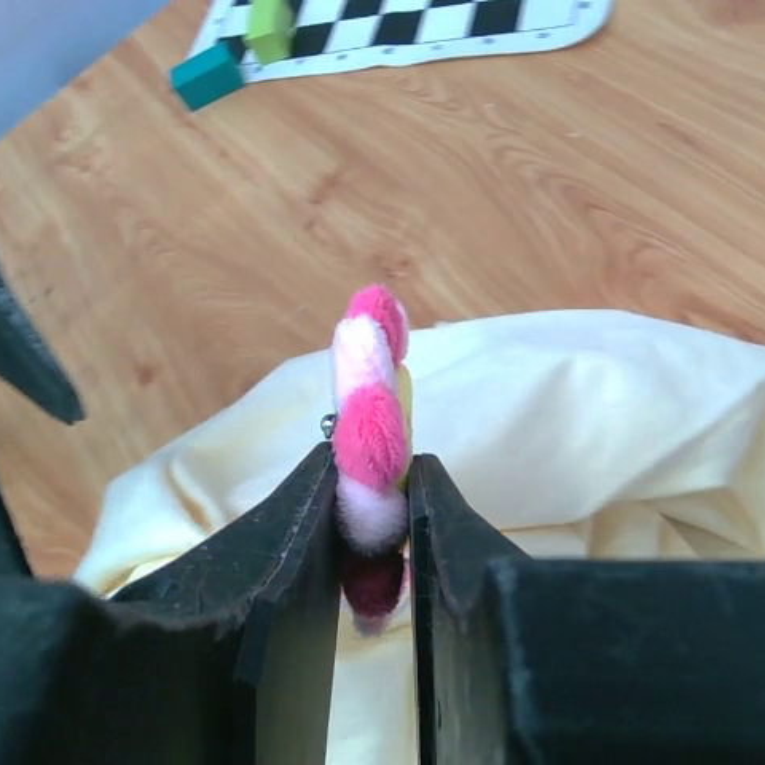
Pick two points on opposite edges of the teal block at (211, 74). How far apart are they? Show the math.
True span ≈ 5.1 cm
Edge pixels: (177, 93), (236, 62)
Span in the image = √((236 - 177)² + (93 - 62)²) = 67 px
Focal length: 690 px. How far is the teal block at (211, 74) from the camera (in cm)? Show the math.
Depth = focal length · true span / span in the image = 690 · 5.1 / 67 = 52.5 cm
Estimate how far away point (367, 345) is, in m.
0.12
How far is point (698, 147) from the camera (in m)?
0.38
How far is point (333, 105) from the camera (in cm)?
48.8
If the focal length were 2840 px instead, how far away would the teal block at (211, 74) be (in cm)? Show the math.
Depth = focal length · true span / span in the image = 2840 · 5.1 / 67 = 216.2 cm
